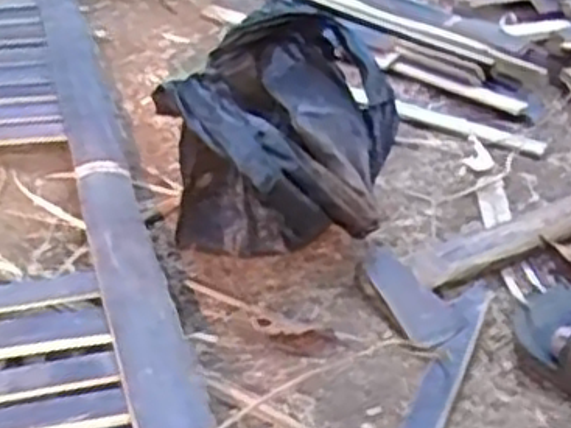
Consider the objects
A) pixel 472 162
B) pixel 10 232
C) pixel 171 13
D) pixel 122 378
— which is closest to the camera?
pixel 122 378

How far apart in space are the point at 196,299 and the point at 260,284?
0.172 ft

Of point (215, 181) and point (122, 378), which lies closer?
point (122, 378)

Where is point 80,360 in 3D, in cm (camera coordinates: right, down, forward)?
(-12.6, 9.0, 60.5)

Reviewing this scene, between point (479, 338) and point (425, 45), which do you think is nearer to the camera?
point (479, 338)

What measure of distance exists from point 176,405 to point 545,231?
355 mm

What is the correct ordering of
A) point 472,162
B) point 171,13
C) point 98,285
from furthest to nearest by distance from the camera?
point 171,13
point 472,162
point 98,285

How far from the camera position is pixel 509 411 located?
25.80 inches

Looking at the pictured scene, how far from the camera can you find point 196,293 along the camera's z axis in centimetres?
72.6

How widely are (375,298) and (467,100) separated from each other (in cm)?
30.8

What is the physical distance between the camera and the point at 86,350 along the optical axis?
614 millimetres

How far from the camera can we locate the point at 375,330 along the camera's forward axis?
2.333ft

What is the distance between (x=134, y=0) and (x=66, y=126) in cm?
31.7

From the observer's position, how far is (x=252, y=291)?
0.736 meters

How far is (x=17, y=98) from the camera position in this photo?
878 mm

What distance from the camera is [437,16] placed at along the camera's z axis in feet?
3.561

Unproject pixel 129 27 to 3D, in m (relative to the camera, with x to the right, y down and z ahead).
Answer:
(-0.168, -0.202, 1.066)

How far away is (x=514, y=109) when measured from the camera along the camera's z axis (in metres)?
0.952

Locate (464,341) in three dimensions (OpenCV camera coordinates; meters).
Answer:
(0.125, 0.089, 0.692)

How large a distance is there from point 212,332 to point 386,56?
15.96 inches

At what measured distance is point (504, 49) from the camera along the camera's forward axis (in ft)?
3.275

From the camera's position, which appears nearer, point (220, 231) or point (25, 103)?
point (220, 231)

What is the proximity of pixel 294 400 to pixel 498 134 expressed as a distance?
0.371 metres
